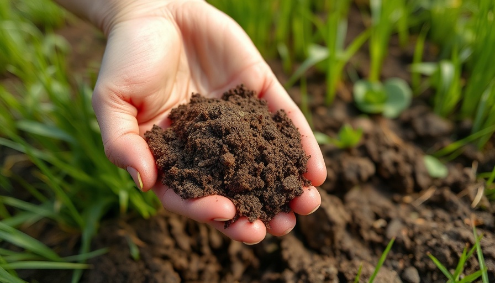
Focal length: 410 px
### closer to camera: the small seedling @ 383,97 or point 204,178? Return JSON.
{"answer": "point 204,178"}

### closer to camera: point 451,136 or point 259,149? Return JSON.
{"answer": "point 259,149"}

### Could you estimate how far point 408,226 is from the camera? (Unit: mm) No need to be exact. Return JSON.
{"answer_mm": 268}

